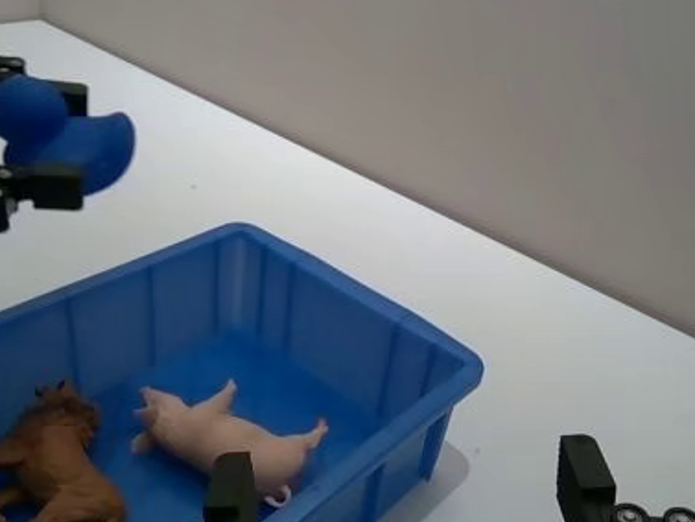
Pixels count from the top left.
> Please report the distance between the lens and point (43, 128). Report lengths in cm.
26.7cm
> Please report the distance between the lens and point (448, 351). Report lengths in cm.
34.6cm
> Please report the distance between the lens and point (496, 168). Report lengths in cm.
59.8cm
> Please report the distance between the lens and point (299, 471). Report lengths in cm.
33.4cm
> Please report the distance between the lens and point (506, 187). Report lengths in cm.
60.0cm
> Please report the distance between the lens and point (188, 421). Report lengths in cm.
33.9cm
